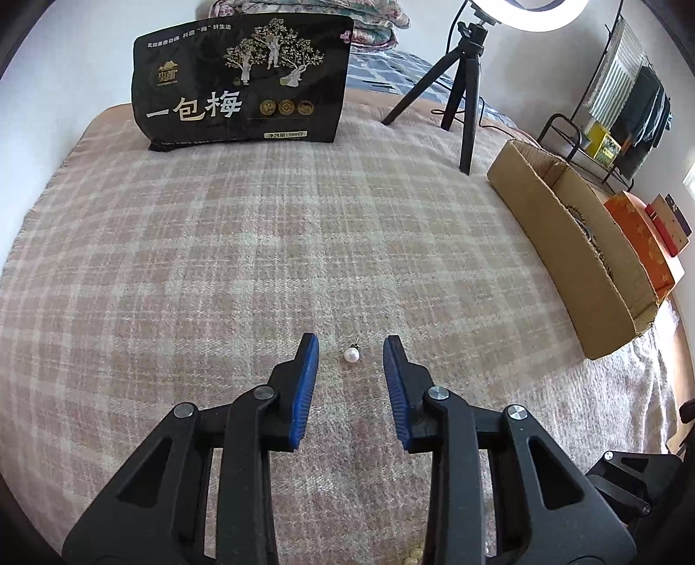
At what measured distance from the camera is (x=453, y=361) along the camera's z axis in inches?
6.08

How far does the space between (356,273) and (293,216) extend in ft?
0.221

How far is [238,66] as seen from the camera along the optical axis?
0.188 meters

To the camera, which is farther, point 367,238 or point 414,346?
point 367,238

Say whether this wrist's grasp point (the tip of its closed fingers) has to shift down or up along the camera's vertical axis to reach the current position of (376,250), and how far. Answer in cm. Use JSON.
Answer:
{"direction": "up", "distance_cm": 5.2}

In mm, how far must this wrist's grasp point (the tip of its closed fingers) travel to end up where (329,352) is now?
22

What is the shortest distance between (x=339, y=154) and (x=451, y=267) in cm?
16.3

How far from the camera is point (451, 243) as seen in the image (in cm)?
21.5

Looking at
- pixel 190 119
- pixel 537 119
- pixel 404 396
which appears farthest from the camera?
pixel 537 119

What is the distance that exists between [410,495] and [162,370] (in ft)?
0.511

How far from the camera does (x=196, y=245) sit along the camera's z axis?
17.0cm

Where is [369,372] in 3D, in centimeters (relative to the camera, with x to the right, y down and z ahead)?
(1.2, 5.6, 14.4)

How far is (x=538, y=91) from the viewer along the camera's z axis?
4.171 feet

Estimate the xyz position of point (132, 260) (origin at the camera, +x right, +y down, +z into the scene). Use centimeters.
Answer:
(-16.0, -0.9, 15.1)

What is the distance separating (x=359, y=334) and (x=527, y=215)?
225mm

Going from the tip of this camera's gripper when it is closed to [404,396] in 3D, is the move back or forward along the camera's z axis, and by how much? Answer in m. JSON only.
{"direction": "back", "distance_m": 0.053}

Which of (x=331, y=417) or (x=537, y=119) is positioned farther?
(x=537, y=119)

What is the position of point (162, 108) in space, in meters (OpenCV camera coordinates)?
(-0.197, -0.175, 0.192)

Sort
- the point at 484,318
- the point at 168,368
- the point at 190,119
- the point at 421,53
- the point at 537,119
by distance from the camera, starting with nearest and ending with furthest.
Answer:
the point at 168,368 < the point at 484,318 < the point at 190,119 < the point at 421,53 < the point at 537,119

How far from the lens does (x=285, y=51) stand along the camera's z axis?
0.613ft

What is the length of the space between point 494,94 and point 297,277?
2037 mm

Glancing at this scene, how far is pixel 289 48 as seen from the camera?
185mm

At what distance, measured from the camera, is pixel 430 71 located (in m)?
0.263

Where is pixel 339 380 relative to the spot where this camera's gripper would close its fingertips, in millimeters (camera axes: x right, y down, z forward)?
(-5, 24, 9)

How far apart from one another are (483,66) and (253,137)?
182.2cm

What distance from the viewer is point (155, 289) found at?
0.144m

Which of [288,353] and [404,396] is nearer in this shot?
[404,396]
